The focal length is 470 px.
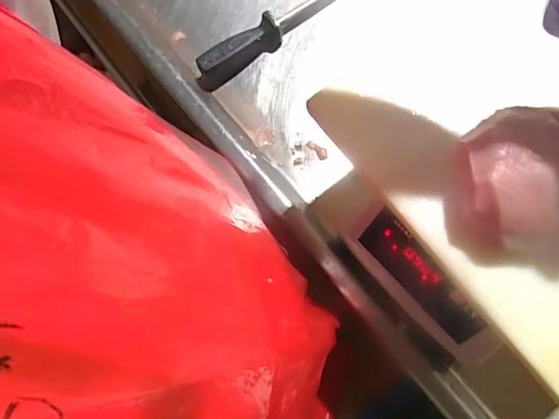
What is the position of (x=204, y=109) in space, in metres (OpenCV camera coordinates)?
(-0.095, -0.129, 0.645)

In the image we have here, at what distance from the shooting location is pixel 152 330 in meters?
0.21

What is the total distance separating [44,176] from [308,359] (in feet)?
0.75

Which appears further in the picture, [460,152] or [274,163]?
[274,163]

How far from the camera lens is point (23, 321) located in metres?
0.17

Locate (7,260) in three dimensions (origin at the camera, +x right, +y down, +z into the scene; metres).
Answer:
(-0.092, 0.018, 0.173)

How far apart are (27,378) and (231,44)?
569mm

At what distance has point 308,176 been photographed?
0.64 m

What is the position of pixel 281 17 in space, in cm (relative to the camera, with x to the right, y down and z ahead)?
(0.6, -26.2, 67.5)

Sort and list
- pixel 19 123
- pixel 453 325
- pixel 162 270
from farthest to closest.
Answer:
pixel 453 325 → pixel 162 270 → pixel 19 123

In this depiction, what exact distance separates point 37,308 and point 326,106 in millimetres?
331

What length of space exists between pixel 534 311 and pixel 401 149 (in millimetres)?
182

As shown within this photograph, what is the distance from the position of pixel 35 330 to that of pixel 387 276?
16.65 inches

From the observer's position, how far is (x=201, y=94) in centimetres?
67.8

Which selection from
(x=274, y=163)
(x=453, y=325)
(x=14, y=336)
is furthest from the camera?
(x=274, y=163)

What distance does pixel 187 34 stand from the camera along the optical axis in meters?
0.70

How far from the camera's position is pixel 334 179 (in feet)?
2.05

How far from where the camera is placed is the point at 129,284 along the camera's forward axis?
0.702 feet

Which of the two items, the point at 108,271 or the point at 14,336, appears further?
the point at 108,271

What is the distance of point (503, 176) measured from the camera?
351 mm

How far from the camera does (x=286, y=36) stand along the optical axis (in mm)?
692

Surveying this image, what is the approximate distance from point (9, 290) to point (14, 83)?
7.6cm

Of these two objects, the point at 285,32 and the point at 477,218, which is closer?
the point at 477,218
